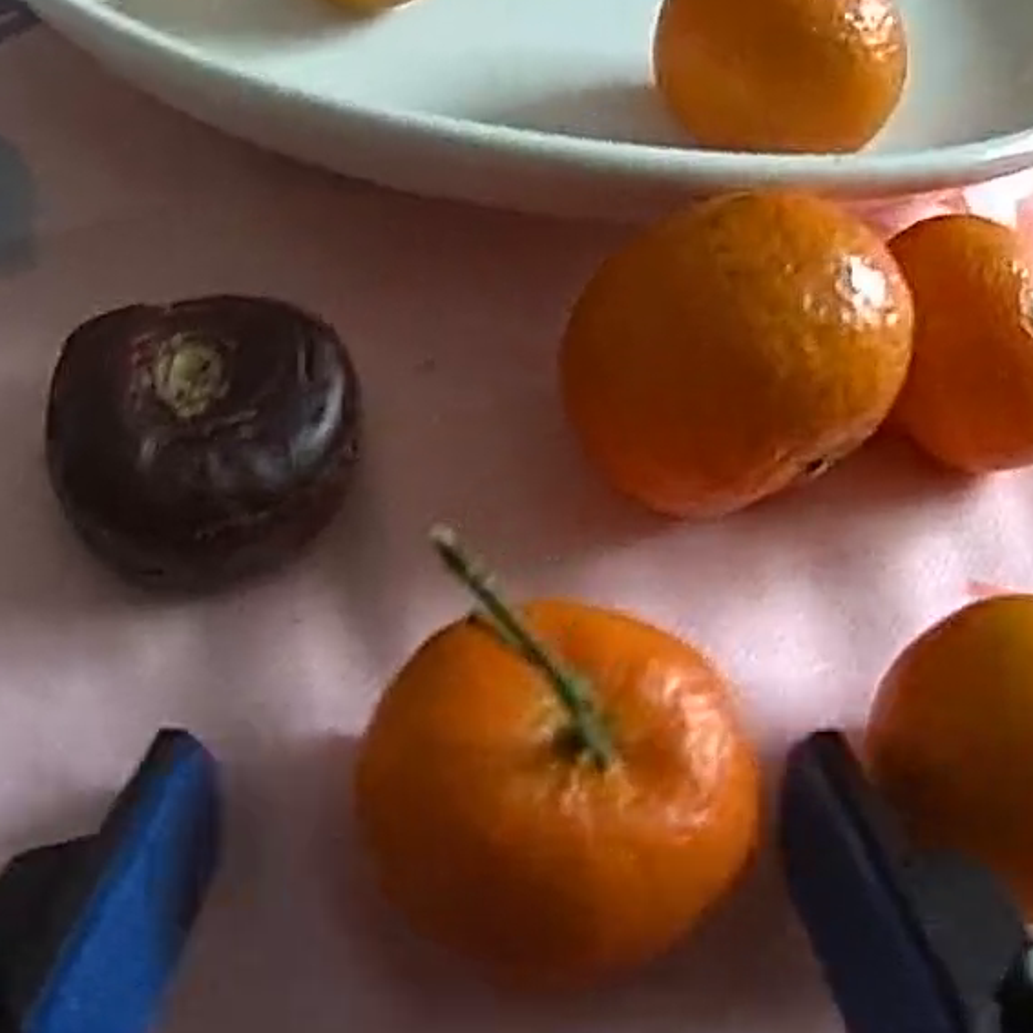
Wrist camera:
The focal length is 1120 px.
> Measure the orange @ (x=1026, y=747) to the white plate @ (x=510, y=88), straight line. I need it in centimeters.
13.7
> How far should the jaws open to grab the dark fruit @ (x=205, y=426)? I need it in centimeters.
3.9
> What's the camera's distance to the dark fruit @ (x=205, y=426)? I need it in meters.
0.130
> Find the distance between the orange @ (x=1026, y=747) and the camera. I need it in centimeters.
10.0
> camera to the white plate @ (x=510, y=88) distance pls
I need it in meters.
0.187
